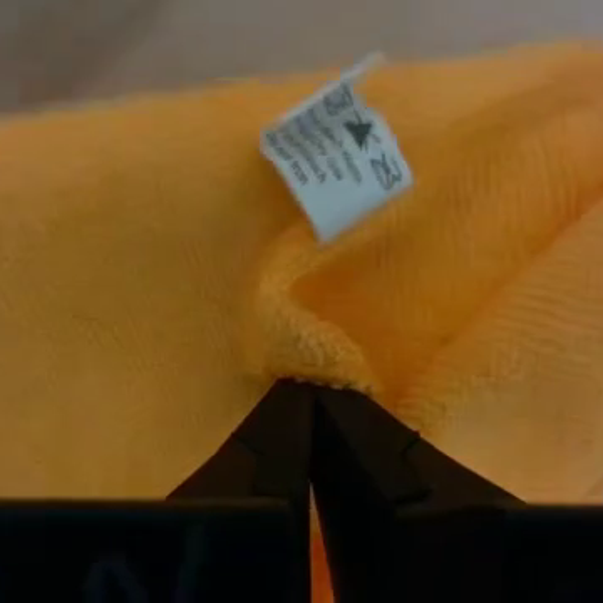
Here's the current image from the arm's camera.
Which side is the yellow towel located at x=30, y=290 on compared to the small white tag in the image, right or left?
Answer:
left
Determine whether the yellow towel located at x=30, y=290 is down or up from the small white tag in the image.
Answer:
down
